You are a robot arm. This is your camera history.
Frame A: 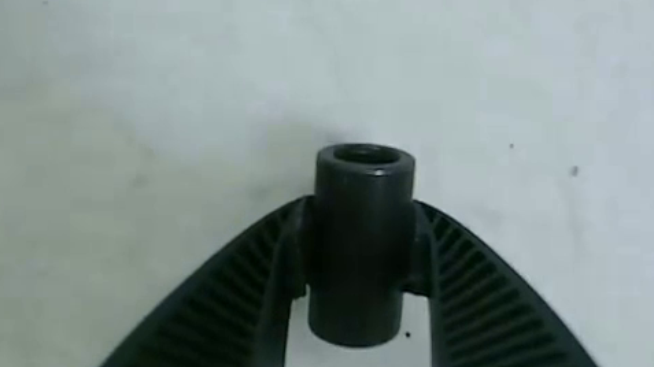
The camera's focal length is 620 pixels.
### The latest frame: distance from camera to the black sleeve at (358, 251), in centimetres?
11.8 cm

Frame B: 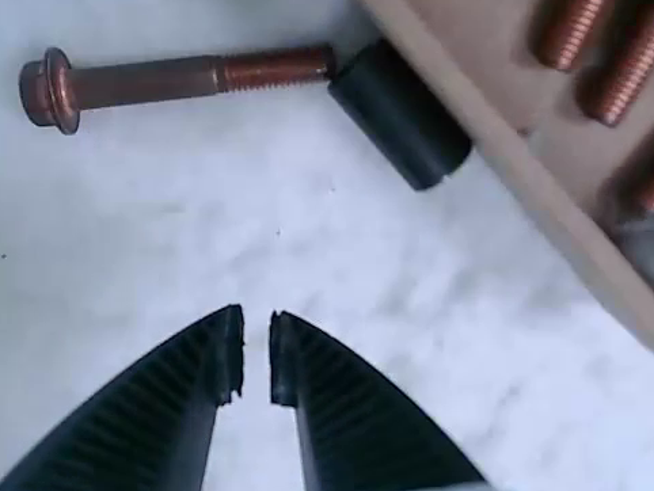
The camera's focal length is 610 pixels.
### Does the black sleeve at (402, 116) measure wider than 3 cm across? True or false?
false

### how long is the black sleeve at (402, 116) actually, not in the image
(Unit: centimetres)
3.7 cm

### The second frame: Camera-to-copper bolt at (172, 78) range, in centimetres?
15.0 cm

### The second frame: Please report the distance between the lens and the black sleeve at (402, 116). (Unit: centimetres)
14.4 cm

